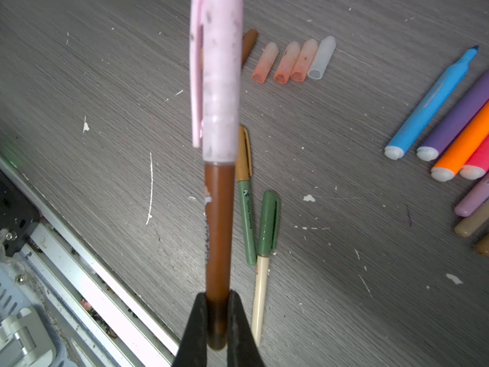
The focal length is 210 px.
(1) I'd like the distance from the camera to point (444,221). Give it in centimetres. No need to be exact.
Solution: It's about 21 centimetres away.
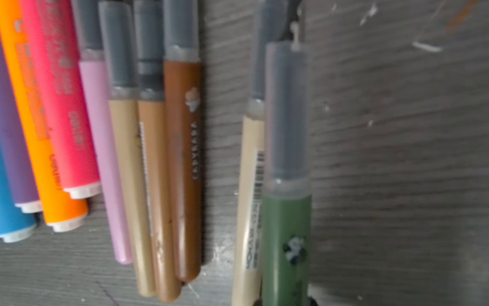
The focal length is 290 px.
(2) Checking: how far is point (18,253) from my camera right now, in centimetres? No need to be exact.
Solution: Looks like 19 centimetres.
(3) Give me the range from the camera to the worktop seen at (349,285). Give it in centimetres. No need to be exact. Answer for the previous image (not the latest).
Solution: Its depth is about 21 centimetres.
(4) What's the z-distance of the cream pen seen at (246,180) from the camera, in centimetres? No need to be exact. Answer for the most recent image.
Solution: Its depth is about 9 centimetres.
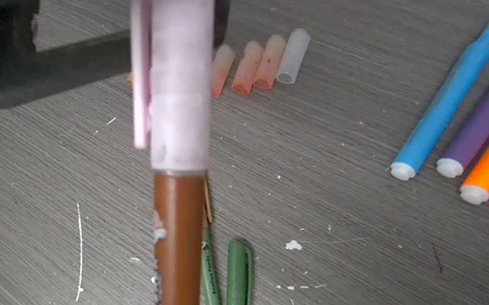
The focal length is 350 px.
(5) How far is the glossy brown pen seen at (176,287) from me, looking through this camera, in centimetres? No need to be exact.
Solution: It's roughly 7 centimetres from the lens.
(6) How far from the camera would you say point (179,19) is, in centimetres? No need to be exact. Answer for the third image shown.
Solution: Close to 7 centimetres.
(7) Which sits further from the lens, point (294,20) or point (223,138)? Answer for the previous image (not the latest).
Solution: point (223,138)
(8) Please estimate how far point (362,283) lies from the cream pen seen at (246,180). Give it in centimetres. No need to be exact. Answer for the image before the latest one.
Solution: About 5 centimetres apart.
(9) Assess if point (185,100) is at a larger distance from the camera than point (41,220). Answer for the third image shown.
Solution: no
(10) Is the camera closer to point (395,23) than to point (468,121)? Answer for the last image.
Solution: no
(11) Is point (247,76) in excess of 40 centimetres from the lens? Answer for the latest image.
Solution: no
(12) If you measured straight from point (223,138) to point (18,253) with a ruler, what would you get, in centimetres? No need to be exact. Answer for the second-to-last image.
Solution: My estimate is 16 centimetres.
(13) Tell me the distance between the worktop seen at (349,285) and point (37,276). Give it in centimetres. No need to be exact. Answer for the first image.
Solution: Straight line: 35 centimetres.
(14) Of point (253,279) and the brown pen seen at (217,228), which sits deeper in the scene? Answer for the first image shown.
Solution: Looks like point (253,279).
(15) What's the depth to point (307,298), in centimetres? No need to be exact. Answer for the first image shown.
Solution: Around 21 centimetres.
